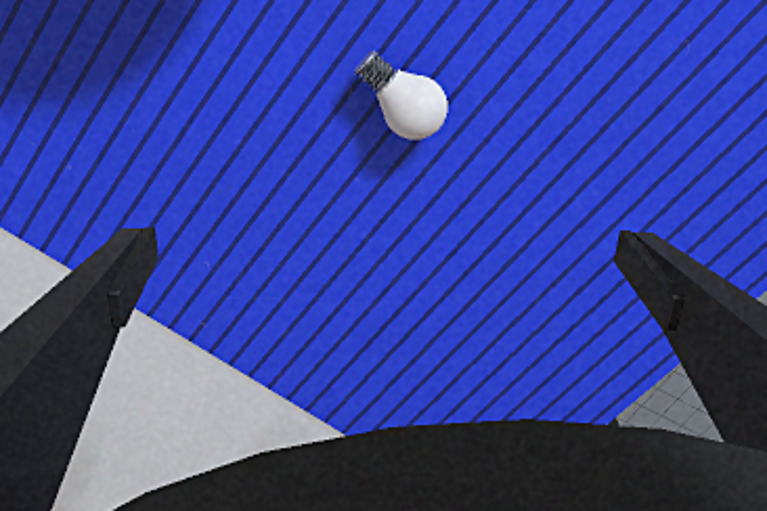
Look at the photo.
Question: In the approach direction, what's the distance between the fingertips and the bulb?
Answer: 11.7 centimeters

Question: Looking at the wrist feed, should the fingers be moved up or down to point at the point at (730, 275)?
Answer: down

Question: What distance along the pointing axis separates the jaws from the point at (730, 275)?
Answer: 12.9 centimeters

Question: Where do I need to move, side to side and up and down, to be pointing at the point at (499, 26)?
Answer: 5.1 centimeters right and 1.5 centimeters up

